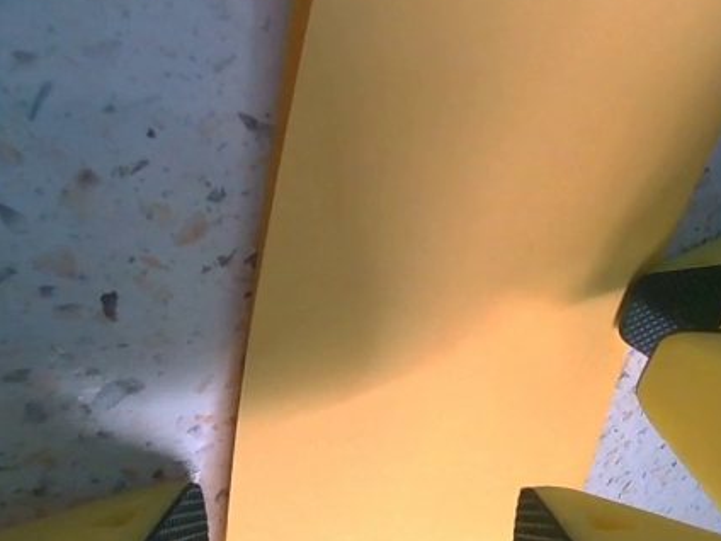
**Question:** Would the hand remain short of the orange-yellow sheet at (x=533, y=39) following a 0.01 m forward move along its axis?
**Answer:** Yep.

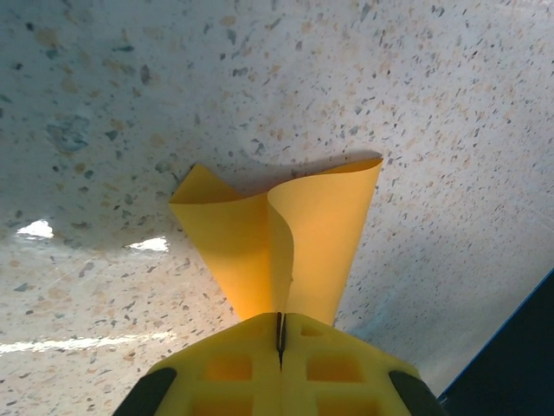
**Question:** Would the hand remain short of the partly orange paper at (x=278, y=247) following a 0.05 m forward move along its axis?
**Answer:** Nope.

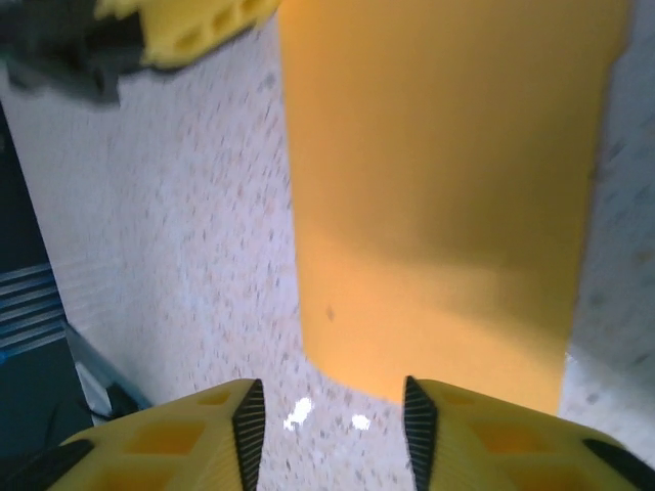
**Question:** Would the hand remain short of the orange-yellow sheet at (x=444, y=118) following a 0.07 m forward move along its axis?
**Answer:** Nope.

